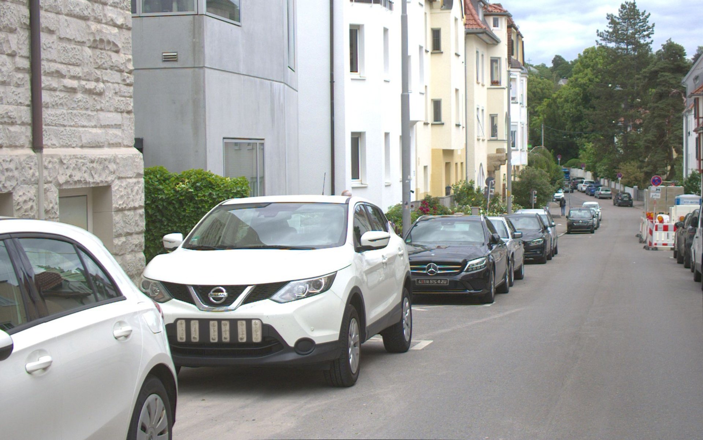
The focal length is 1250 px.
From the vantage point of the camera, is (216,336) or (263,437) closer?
(263,437)

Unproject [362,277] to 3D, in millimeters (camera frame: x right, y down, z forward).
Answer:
(106, 501, 10200)

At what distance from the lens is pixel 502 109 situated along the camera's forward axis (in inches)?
2895

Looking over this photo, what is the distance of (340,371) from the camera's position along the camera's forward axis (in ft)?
32.3

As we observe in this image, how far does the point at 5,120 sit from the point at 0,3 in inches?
45.7

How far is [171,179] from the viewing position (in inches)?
776

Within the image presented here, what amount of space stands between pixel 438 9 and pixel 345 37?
66.2 feet

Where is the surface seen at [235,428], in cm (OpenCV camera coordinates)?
(-78, 145, 860)

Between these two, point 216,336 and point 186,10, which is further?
point 186,10

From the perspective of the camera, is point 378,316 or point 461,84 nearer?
point 378,316

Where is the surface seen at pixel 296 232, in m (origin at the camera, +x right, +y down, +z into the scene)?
(-0.55, 0.18, 12.88)

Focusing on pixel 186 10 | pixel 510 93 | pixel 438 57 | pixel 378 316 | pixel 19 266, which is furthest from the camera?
pixel 510 93

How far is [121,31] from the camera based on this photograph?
1511cm

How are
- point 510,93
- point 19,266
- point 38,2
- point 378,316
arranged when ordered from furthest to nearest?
point 510,93, point 38,2, point 378,316, point 19,266

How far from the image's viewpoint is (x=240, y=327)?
9.49 metres

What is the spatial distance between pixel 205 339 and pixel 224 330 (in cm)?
17

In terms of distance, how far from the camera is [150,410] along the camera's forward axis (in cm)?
590

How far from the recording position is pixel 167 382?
6400mm

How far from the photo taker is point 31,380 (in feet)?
15.4

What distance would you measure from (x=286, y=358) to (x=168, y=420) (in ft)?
11.2

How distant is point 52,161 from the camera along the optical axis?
13171mm

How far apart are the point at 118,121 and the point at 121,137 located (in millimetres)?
199

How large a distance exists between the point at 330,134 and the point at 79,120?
22439 mm
